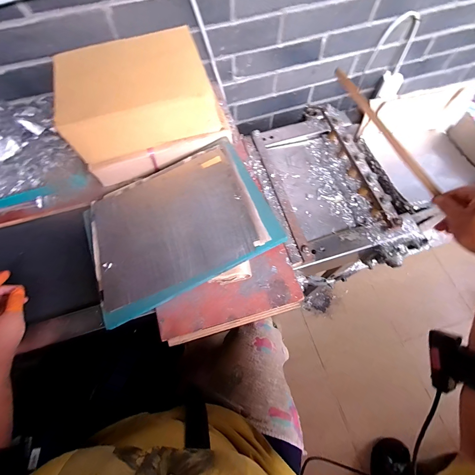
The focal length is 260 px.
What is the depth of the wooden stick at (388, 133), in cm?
40.6
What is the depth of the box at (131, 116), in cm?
48.9
